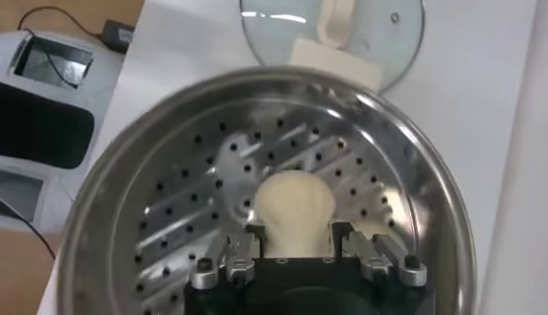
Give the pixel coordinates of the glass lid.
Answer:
(329,12)

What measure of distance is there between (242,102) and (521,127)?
447 millimetres

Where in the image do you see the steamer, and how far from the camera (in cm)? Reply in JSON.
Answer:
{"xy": [166, 166], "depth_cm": 28.5}

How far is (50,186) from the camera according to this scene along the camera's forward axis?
90.0 centimetres

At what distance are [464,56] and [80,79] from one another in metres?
1.001

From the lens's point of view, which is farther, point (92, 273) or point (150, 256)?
point (150, 256)

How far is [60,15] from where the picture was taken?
1.168m

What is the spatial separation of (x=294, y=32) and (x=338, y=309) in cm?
40.8

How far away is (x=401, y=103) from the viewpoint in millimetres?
462

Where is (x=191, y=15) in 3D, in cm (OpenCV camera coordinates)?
(-11.8, -20.2, 45.4)

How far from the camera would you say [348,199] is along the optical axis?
29.9 centimetres

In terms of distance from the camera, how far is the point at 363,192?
0.981ft

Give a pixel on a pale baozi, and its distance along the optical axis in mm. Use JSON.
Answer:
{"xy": [293, 202], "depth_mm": 227}

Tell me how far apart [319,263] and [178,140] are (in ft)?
0.593

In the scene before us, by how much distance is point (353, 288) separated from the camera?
0.141 metres

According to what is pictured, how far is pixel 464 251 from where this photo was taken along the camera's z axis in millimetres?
233

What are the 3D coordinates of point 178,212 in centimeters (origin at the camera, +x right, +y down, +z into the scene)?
(-8.4, 4.8, 28.5)

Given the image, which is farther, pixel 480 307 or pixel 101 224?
pixel 480 307

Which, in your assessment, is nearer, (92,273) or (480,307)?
(92,273)

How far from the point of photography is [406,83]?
1.529ft
